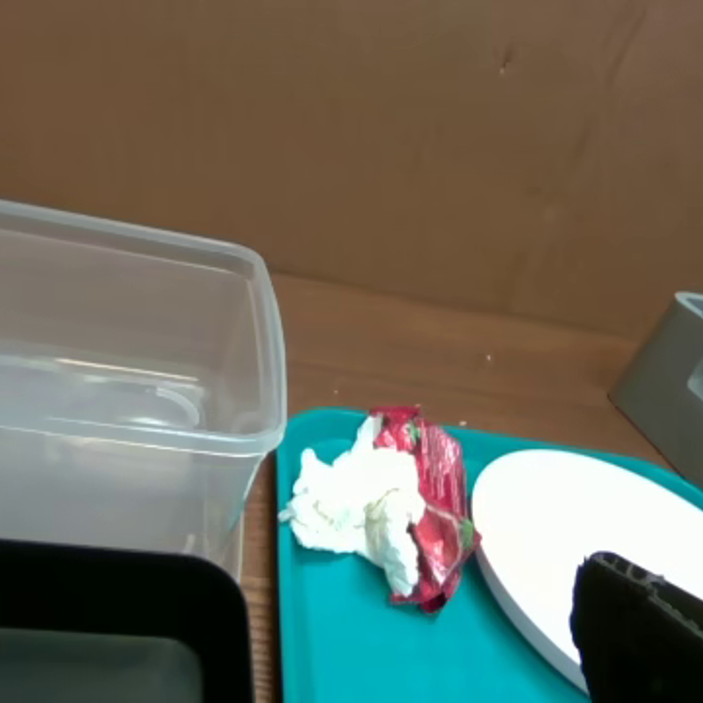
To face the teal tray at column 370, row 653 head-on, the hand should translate 4.4cm right and 17.1cm down.
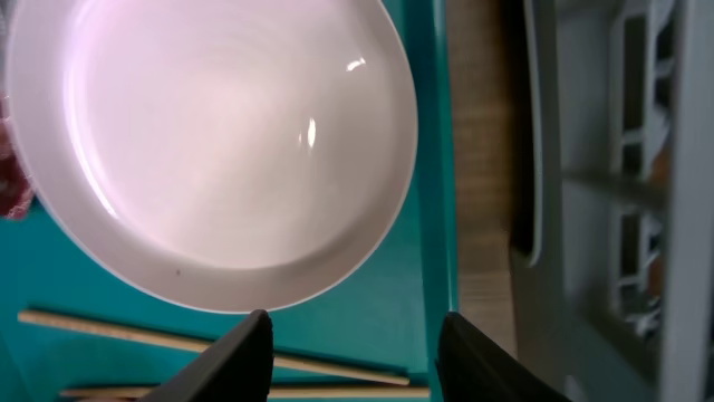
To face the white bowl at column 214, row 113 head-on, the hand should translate 6.8cm left and 3.7cm up.
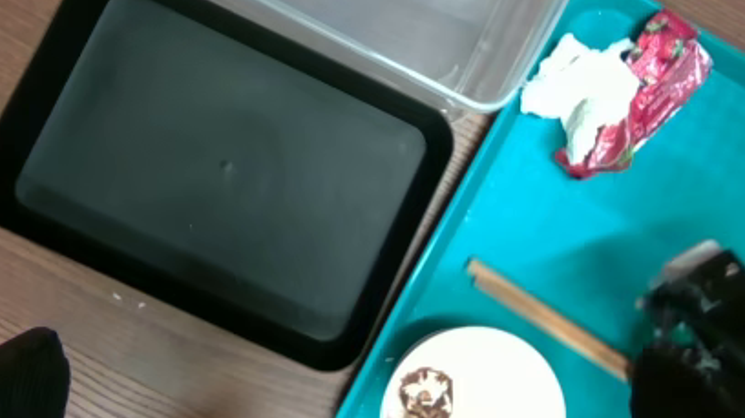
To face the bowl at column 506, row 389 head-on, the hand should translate 10.5cm right and 24.7cm down.
